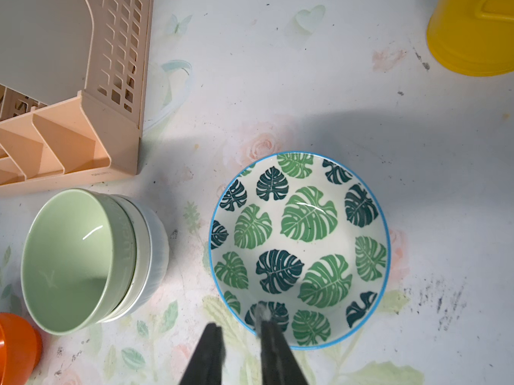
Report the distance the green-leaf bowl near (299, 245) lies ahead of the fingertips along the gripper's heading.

11.5cm

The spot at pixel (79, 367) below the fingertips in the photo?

yes

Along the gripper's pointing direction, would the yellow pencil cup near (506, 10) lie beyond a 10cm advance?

yes

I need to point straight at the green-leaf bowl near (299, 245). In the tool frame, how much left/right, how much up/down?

right: 5.5cm / down: 5.5cm

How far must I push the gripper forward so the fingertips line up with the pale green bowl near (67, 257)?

14.3cm

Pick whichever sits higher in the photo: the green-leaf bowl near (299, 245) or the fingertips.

the green-leaf bowl near (299, 245)

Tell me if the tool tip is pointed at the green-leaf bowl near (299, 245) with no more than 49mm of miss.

no

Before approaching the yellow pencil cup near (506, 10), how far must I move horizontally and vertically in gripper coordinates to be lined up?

right: 18.3cm / up: 11.0cm

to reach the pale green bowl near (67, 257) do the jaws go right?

no

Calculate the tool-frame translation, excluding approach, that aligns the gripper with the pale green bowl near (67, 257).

left: 17.5cm / down: 9.3cm

